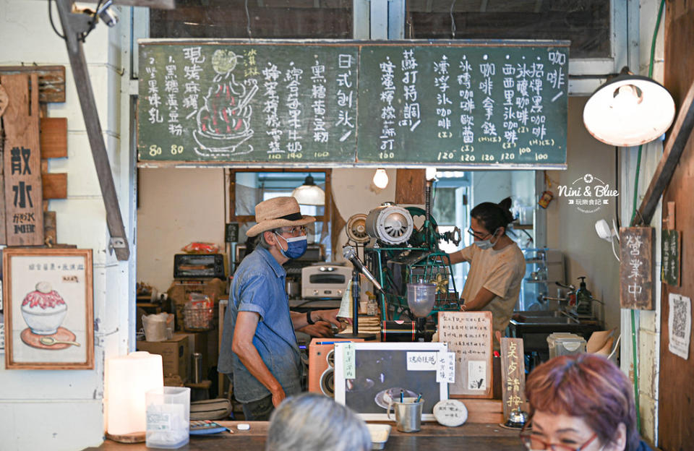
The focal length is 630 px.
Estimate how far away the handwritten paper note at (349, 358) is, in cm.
289.3
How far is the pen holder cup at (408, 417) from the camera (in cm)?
275.4
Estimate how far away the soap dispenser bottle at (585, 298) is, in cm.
569.9
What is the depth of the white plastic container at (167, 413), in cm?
262.1
